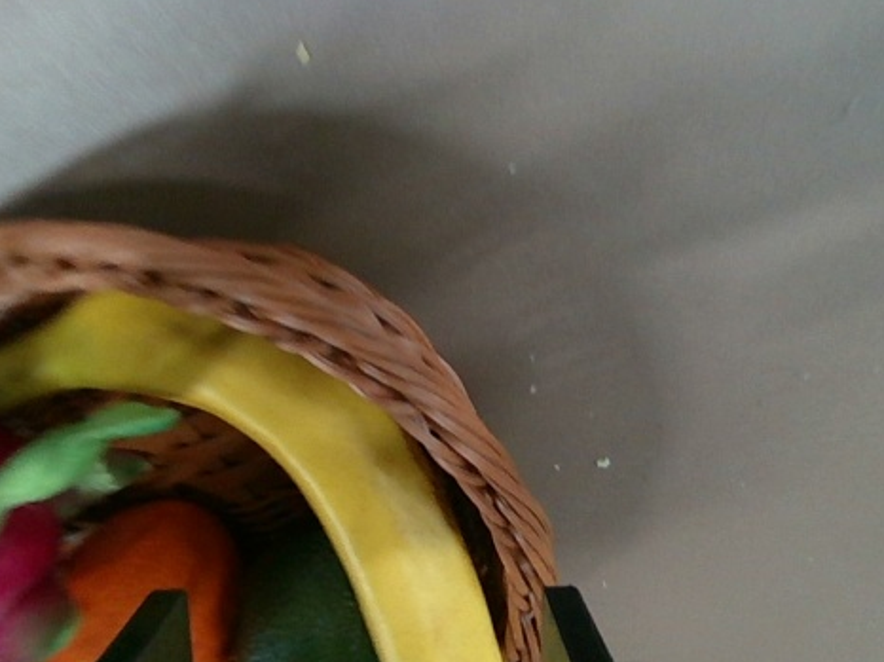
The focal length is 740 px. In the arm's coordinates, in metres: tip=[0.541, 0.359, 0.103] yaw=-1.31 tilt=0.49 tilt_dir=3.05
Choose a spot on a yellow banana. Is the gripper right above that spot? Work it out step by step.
Yellow banana: pixel (353, 461)
Going straight down, the gripper lands at: (401, 477)
Error right in the picture ≈ -0.013 m
Error up in the picture ≈ 0.005 m
Picture right, in the arm's axes = (cos(yaw), sin(yaw)) = (cos(-1.31), sin(-1.31)) = (0.258, -0.966)
Picture up, in the arm's axes = (-sin(yaw), cos(yaw)) = (0.966, 0.258)
Move = error right × picture right + error up × picture up = -0.013 × (0.258, -0.966) + 0.005 × (0.966, 0.258) = (0.001, 0.014) m
Target = tip + move = (0.541, 0.359) + (0.001, 0.014) = (0.542, 0.373) m
Length of the move = √(0.001² + 0.014²) = 0.014 m
Lined up (within 0.02 m)? 0.014 < 0.02, so yes
